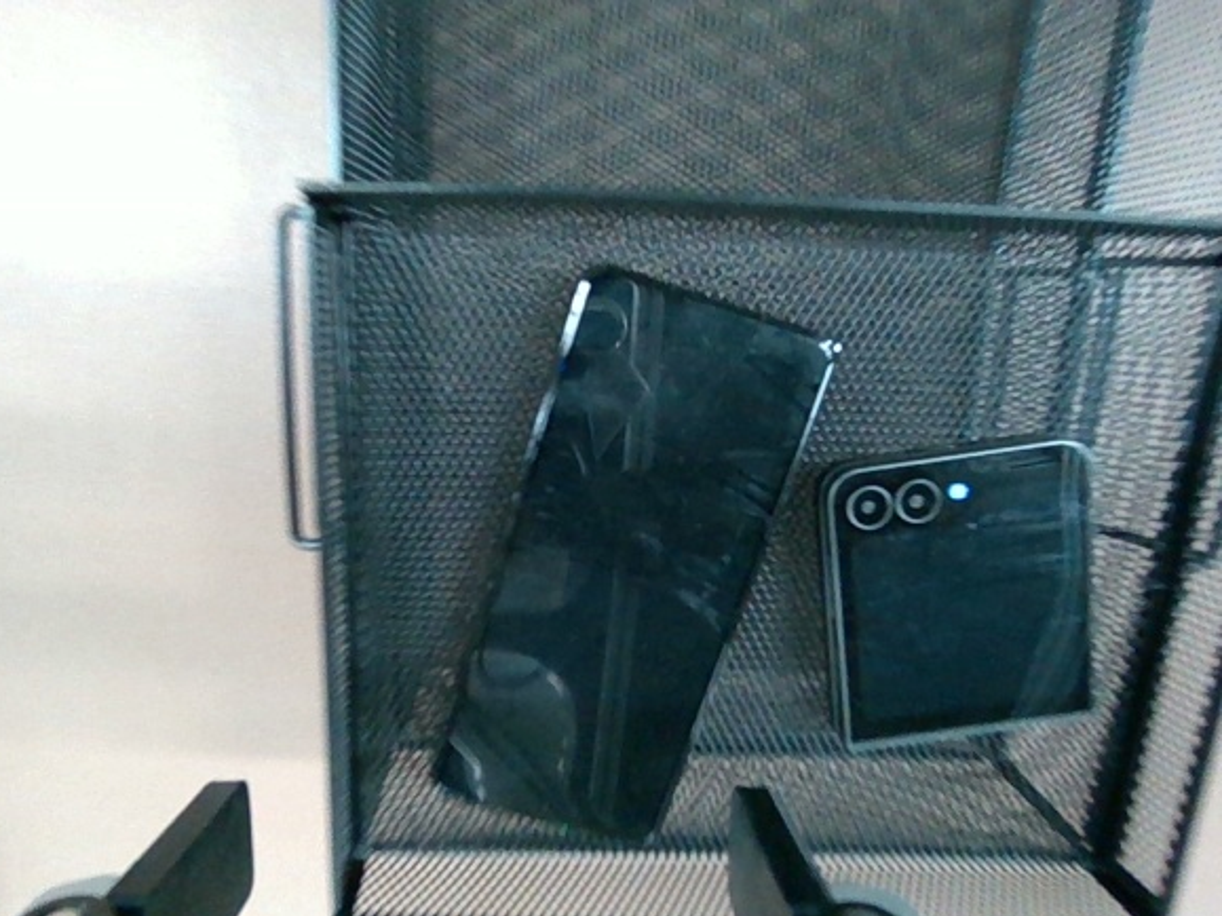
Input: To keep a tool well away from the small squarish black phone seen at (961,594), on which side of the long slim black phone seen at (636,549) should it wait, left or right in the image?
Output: Left
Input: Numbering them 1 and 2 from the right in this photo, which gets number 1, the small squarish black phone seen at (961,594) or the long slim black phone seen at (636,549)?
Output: The small squarish black phone
